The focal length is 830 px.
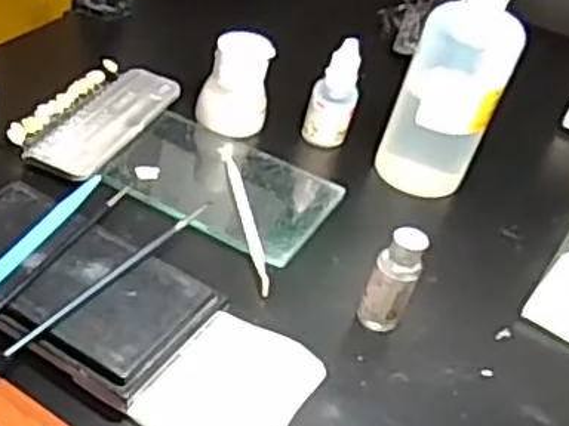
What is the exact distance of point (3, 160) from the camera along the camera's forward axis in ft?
1.895

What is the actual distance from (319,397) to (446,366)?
8.5 centimetres

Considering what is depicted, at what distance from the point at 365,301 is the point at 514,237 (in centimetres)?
15.4

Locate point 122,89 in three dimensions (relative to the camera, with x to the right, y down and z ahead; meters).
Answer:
(-0.122, -0.090, 0.607)

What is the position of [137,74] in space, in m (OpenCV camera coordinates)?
(-0.114, -0.104, 0.625)

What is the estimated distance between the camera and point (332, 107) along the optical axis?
61.1 centimetres

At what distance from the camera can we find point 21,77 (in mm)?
694

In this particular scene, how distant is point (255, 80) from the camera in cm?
60.2

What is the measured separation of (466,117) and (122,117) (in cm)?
22.5

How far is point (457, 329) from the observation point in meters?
0.514

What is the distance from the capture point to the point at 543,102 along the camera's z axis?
78.9 cm

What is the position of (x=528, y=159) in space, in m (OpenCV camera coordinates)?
(0.184, -0.040, 0.716)

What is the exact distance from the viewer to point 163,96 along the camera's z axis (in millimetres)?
615

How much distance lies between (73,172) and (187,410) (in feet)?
0.637

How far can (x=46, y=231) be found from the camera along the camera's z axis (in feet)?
1.489

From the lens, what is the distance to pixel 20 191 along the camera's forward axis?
1.564 ft
